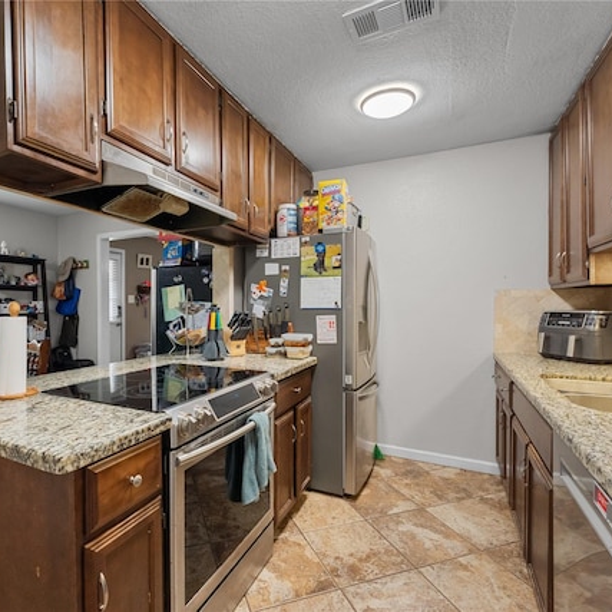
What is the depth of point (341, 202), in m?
2.36
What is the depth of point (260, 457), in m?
1.51
